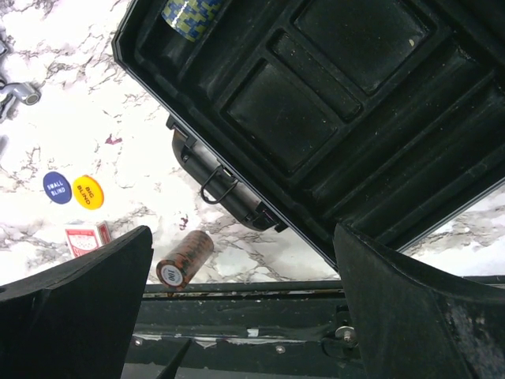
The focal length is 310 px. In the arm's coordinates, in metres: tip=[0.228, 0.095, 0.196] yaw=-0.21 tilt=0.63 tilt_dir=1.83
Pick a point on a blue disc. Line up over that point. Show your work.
Blue disc: pixel (57, 185)
Spot straight below the gripper: (303, 158)
Offset right in the picture: about -0.347 m
Offset up in the picture: about -0.058 m
Picture right, in the arm's axes = (cos(yaw), sin(yaw)) = (cos(-0.21), sin(-0.21)) = (0.978, -0.208)
Picture up, in the arm's axes = (-sin(yaw), cos(yaw)) = (0.208, 0.978)
Move = offset right * picture right + offset up * picture up = -0.347 * (0.978, -0.208) + (-0.058) * (0.208, 0.978) = (-0.351, 0.015) m
Target = tip + move = (0.228, 0.095) + (-0.351, 0.015) = (-0.123, 0.110) m
Distance to move = sqrt((-0.351)^2 + 0.015^2) = 0.351 m
Already lined up (within 0.02 m)? 0.351 >= 0.02, so no
